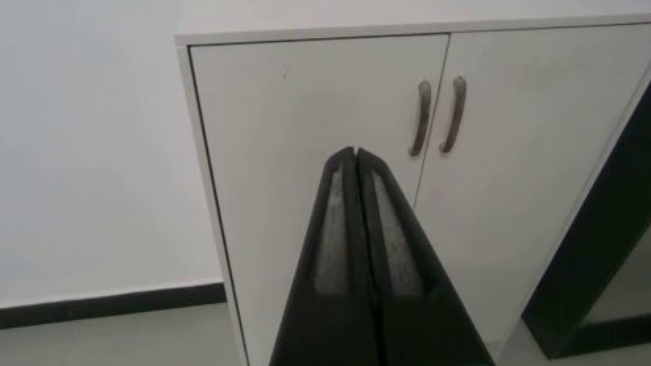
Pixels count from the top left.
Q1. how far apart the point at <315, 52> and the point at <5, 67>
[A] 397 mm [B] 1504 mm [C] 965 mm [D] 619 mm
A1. A

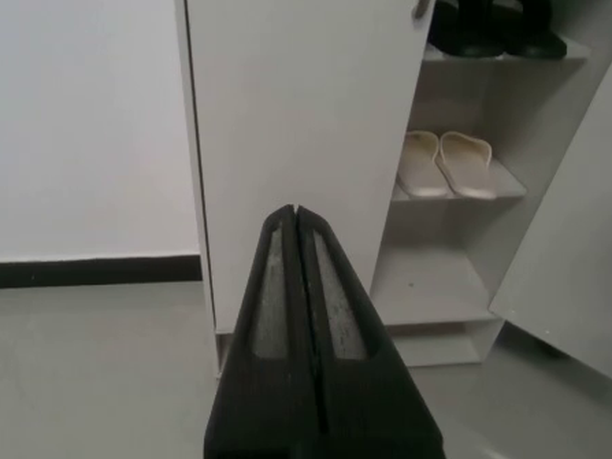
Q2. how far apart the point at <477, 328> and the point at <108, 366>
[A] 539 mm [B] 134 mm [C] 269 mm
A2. A

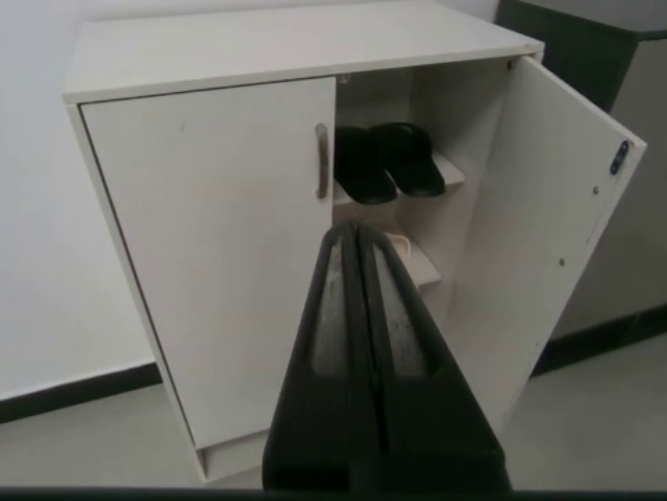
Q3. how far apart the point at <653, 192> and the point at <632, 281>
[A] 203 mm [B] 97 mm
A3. A

